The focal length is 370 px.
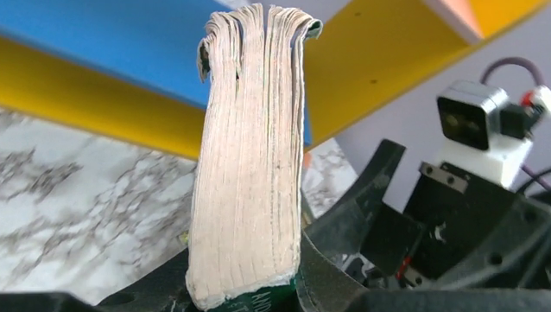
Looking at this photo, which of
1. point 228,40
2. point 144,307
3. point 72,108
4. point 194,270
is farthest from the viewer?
point 72,108

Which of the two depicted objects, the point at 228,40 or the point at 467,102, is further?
the point at 467,102

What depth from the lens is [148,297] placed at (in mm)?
73

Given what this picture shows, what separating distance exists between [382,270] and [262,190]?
0.226 m

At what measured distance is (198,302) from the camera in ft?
0.261

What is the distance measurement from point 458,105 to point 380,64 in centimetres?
27.3

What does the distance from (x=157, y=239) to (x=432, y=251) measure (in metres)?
0.367

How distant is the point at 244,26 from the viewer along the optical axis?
4.64 inches

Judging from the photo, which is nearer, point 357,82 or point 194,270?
point 194,270

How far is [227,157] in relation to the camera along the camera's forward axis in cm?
10.1

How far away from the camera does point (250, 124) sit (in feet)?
0.342

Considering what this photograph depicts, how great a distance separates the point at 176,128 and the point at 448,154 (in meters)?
0.425

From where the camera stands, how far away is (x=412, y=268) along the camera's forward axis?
0.923 feet

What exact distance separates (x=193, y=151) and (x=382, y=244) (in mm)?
379

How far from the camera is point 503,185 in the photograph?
0.257 metres

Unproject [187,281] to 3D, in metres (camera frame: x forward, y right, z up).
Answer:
(0.083, -0.020, -0.028)

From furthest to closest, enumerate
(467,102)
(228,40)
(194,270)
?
(467,102) → (228,40) → (194,270)

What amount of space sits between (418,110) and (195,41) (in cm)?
48.9

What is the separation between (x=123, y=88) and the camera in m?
0.562

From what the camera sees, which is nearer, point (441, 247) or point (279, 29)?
point (279, 29)

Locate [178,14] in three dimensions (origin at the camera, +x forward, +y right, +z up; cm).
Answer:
(50.8, -13.0, 18.8)

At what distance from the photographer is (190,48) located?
1.627 feet

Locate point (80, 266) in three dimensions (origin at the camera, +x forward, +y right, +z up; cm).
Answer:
(43.1, -23.1, -13.1)
